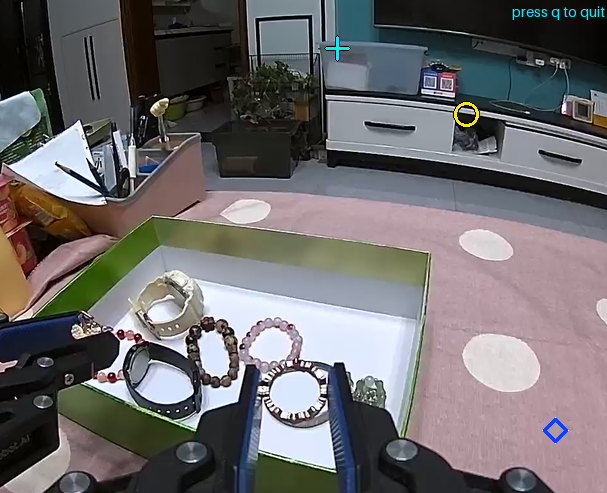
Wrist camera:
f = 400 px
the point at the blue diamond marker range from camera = 0.23 metres
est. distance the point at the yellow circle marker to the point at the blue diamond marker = 1.75 metres
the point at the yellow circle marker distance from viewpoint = 1.70 metres
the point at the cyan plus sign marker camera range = 1.67 metres
